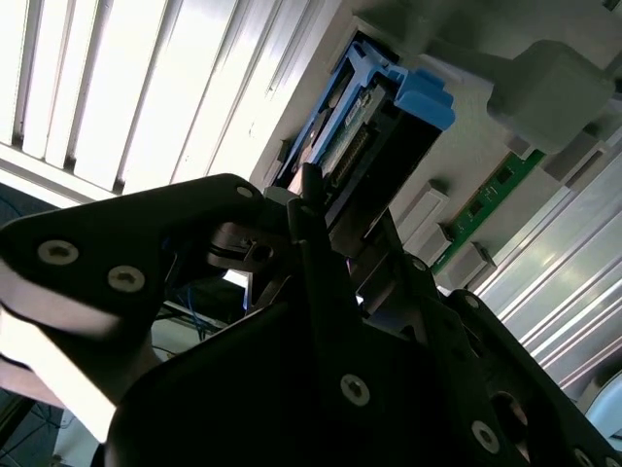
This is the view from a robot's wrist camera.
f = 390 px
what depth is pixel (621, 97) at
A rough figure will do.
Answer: About 9 inches from the camera.
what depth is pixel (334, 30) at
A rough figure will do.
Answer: About 10 inches from the camera.
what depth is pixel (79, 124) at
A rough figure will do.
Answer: About 11 inches from the camera.
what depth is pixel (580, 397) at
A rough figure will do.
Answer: About 15 inches from the camera.
